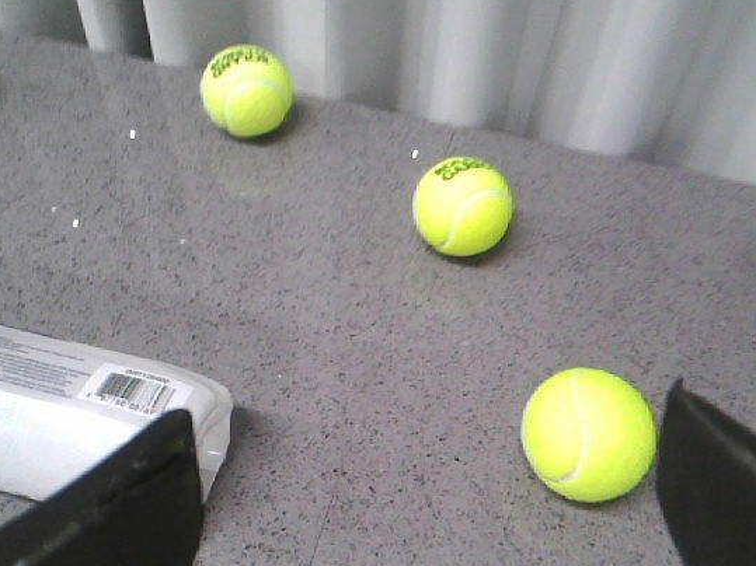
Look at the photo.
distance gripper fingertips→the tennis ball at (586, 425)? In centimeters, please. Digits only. 23.4
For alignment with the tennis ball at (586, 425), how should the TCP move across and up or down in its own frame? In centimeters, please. right: 7.7, down: 11.9
